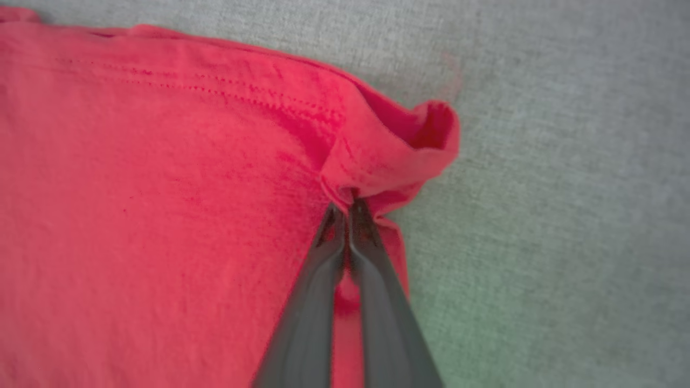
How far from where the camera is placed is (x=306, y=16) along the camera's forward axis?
0.11 meters
